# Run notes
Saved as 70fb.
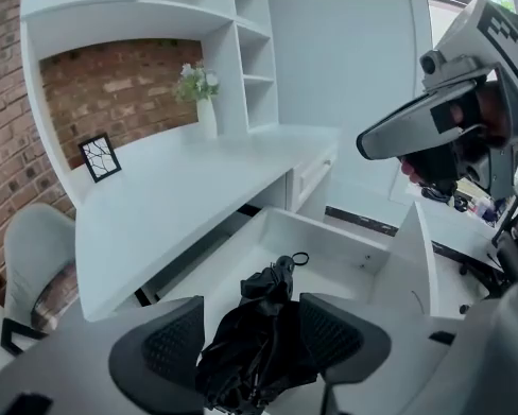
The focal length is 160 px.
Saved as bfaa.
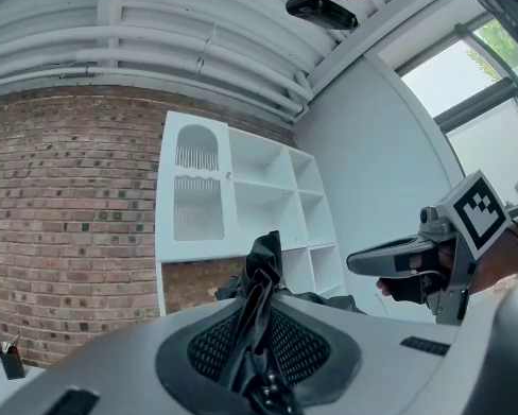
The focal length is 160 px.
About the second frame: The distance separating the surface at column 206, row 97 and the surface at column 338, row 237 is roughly 64.5 in.
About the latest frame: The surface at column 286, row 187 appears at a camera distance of 34.5 in.
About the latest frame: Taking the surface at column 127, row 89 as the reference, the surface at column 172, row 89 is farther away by 7.8 in.
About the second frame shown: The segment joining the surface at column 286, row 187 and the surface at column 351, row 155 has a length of 32.1 in.
